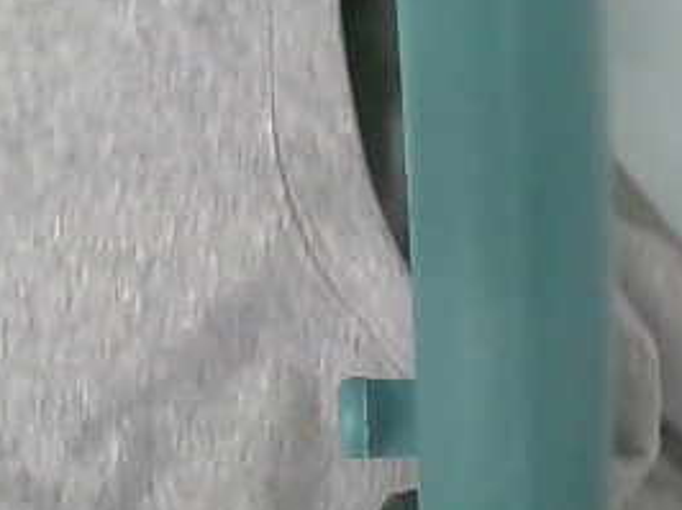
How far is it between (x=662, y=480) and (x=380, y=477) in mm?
83

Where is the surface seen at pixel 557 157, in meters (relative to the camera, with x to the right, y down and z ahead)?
(0.014, -0.006, 0.064)

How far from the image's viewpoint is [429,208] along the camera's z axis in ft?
0.22

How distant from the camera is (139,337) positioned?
259mm

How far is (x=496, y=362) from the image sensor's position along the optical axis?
6.4cm

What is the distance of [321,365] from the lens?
25.8cm

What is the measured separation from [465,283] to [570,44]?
1.7 cm

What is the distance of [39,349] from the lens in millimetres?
261

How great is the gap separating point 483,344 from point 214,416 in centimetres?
21.0

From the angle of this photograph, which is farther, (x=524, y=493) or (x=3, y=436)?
(x=3, y=436)

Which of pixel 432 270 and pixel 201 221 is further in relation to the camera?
pixel 201 221

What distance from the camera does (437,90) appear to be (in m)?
0.07

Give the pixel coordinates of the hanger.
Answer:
[501,170]

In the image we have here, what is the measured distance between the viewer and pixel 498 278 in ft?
0.21

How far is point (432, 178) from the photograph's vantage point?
0.07 meters

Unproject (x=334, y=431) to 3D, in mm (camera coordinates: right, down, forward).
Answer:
(-2, 47, 264)
